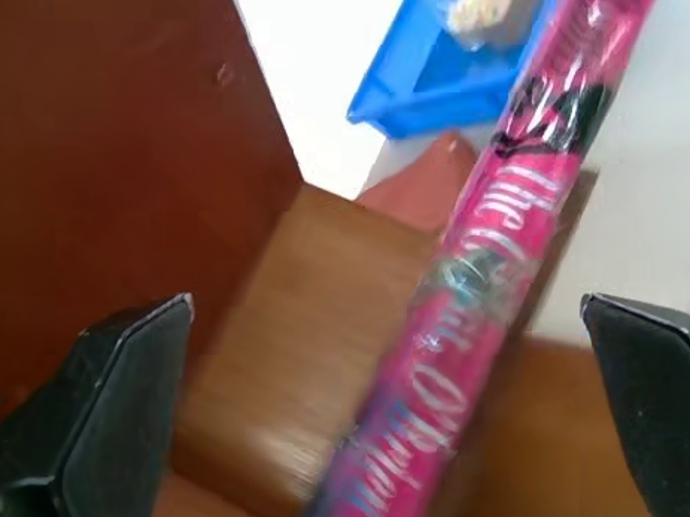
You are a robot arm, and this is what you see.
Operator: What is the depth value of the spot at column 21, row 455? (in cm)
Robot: Roughly 6.1 cm from the viewpoint.
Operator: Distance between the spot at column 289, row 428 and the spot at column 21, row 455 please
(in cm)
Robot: ~25.6 cm
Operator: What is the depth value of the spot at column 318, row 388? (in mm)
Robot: Looks like 313 mm.
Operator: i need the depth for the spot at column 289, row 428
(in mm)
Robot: 307 mm or so.
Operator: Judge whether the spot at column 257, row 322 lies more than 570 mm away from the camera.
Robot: Nope
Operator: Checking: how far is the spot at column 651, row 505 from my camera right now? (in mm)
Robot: Approximately 83 mm.
